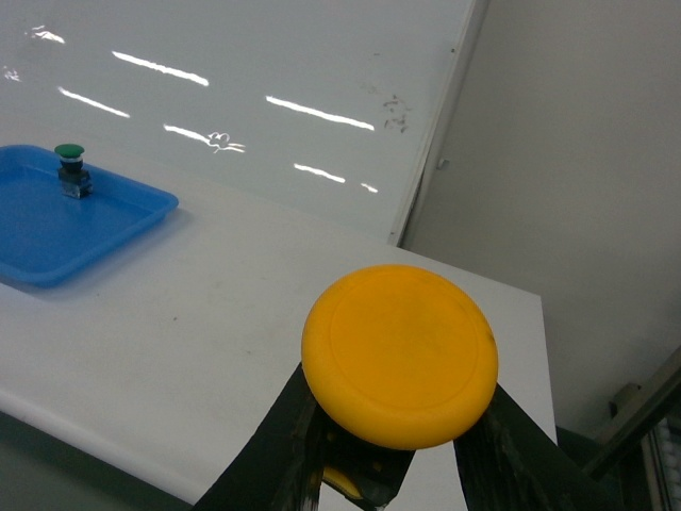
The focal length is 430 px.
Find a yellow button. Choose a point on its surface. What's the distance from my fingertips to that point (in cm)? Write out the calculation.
Where the fingertips would meet: at (383, 362), depth ≈ 10.1 cm
Yellow button: at (400, 366), depth ≈ 7.2 cm
Forward = object depth − fingertip depth = 7.2 − 10.1 = -2.9 cm
Right of the fingertips ≈ 0.0 cm
Down from the fingertips ≈ -0.6 cm
Total distance = √(forward² + right² + down²) = √((-2.9)² + 0.0² + (-0.6)²) = 3.0 cm
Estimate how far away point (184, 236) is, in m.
0.643
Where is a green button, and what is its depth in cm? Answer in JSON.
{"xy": [67, 149], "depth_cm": 62.8}
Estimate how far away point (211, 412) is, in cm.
42.0
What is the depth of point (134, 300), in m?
0.520
